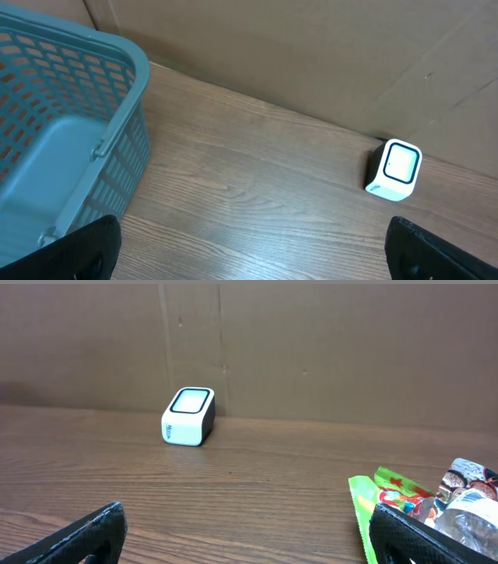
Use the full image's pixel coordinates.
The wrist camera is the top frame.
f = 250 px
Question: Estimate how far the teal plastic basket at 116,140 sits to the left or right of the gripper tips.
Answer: 16.2 cm left.

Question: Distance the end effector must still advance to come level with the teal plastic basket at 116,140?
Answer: ~20.3 cm.

